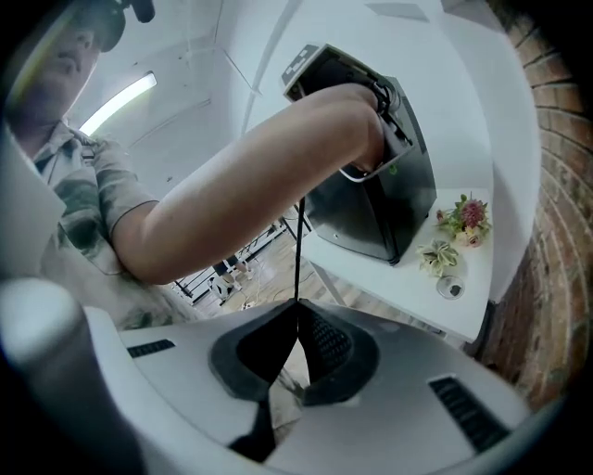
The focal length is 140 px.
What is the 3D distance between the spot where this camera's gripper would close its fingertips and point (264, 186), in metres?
0.093

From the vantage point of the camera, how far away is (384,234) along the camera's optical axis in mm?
313

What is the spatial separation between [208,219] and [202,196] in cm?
2.0

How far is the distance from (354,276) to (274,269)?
2.043m

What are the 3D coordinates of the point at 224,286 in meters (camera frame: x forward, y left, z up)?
(2.385, 1.420, -0.987)

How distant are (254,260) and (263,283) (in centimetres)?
109.4

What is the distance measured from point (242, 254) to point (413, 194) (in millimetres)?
3495

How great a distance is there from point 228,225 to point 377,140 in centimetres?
16.1

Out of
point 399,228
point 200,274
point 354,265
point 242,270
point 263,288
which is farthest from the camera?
point 200,274

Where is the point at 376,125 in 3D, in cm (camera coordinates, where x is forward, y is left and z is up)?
(10.6, -7.5, 10.6)

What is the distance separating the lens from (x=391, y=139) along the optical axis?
4.68 inches

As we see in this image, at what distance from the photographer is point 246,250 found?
11.056 ft

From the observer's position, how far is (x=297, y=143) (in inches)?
3.88

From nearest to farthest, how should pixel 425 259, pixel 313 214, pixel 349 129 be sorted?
pixel 349 129
pixel 425 259
pixel 313 214

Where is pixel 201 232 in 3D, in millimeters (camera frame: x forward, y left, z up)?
(105, 83, 2)

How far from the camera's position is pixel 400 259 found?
35.7 centimetres

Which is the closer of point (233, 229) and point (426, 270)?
point (233, 229)

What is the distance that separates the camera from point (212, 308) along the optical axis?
2.237 m

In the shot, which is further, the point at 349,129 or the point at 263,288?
the point at 263,288

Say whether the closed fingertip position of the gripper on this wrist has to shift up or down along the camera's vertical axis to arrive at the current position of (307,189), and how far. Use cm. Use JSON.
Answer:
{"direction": "up", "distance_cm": 9.0}

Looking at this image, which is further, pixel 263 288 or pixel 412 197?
pixel 263 288

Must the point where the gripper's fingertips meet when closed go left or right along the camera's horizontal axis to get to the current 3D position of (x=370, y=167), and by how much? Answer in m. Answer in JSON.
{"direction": "right", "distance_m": 0.081}

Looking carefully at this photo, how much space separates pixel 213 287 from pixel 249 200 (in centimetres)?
288.1

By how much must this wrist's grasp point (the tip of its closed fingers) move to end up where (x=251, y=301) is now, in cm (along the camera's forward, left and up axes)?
(178.0, 69.9, -93.0)

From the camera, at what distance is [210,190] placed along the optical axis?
10.1 cm

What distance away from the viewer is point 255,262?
3007mm

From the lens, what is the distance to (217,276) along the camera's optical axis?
2375 mm
